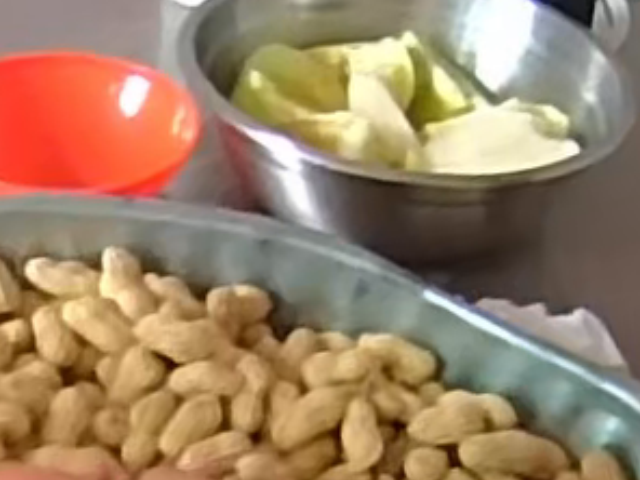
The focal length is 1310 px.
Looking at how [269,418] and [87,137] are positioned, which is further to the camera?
[87,137]

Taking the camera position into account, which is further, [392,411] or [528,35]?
[528,35]

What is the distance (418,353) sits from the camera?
20.25 inches

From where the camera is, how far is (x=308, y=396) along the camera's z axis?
1.610 feet

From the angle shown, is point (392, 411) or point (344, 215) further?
point (344, 215)

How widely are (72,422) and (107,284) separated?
0.067m

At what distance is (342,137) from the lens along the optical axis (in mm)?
625

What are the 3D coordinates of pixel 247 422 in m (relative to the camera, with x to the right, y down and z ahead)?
(-0.026, 0.066, 0.484)

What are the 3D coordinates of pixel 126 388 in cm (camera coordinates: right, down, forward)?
(-7.1, 5.5, 49.1)

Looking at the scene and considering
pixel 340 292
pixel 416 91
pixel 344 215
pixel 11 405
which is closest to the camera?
pixel 11 405

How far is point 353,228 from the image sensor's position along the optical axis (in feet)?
2.064

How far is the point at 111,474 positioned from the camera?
1.490 ft

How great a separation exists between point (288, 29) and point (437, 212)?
13.4cm

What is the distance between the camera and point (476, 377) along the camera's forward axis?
52.1 cm

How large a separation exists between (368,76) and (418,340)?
8.27 inches

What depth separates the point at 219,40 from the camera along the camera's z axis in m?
0.672

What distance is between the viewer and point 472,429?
1.594 ft

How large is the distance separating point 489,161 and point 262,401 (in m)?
0.219

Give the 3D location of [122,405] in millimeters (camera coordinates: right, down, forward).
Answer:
(-71, 59, 475)

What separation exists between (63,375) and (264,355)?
0.076 metres

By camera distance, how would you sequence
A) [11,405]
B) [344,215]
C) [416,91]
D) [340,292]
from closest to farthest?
[11,405] → [340,292] → [344,215] → [416,91]

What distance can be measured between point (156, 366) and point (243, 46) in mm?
238

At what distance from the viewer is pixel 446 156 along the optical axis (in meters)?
0.662
